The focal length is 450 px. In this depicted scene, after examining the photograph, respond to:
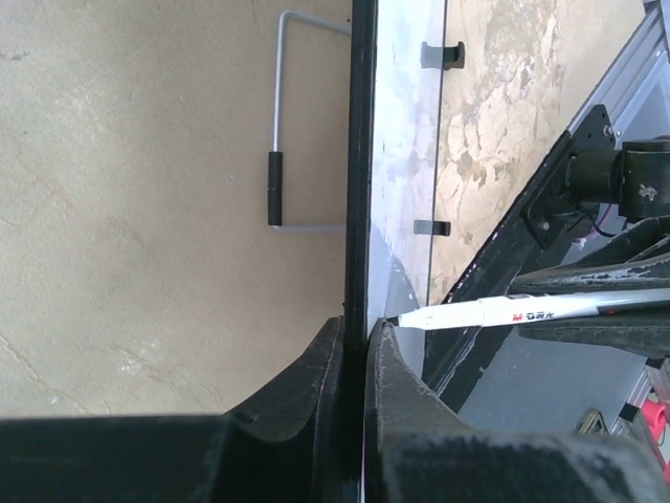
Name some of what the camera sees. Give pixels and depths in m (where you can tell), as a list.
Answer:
- wire stand (278, 189)
- marker (518, 308): 0.148 m

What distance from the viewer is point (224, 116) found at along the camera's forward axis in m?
0.31

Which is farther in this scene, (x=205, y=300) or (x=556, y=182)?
(x=556, y=182)

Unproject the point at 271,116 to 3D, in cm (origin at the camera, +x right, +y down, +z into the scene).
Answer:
(-4.4, -9.6, 32.7)

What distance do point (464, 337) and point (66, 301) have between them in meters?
0.36

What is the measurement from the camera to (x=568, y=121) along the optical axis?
52.2 centimetres

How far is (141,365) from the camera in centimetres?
30.9

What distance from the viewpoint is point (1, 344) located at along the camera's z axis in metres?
0.27

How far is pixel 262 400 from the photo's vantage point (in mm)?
84

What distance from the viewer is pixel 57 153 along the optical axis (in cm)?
26.7

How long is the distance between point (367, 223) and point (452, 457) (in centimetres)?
8.0

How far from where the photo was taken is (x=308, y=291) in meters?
0.37

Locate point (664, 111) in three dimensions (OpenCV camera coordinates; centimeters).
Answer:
(51.2, -21.8, 64.5)

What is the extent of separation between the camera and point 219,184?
0.32 metres

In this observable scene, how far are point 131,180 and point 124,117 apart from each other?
3.7cm

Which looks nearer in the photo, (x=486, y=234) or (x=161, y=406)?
(x=161, y=406)

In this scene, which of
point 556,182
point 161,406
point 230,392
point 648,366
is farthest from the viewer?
point 648,366

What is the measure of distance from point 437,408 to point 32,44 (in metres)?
0.28
